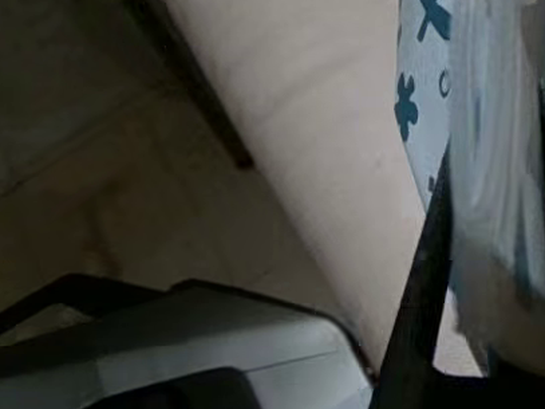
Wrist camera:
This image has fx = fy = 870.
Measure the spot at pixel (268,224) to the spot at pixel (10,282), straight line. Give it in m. 0.353 m.
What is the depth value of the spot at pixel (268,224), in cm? 108.9 cm.
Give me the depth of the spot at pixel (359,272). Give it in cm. 24.1 cm.
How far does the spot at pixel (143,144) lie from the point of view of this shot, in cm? 119.3 cm.
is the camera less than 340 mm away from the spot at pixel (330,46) Yes.
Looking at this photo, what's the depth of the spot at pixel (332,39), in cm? 25.8 cm.
